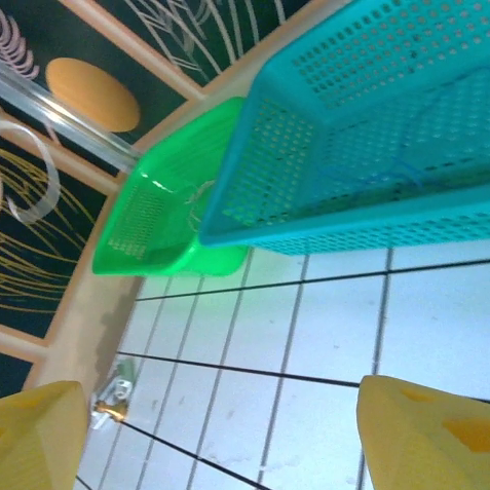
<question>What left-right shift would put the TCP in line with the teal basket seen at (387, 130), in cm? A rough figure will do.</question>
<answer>19 to the right</answer>
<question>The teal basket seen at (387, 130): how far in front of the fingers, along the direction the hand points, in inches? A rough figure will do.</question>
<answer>15</answer>
